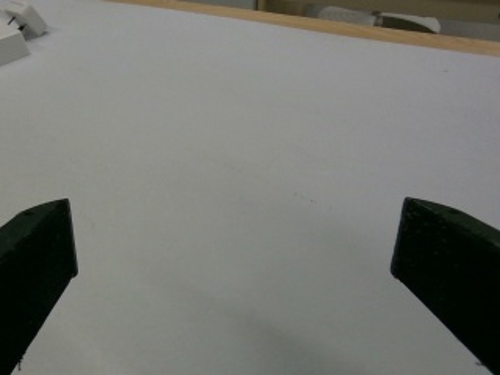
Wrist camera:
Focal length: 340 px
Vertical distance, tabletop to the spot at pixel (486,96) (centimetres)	0.0
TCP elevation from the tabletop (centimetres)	5.7
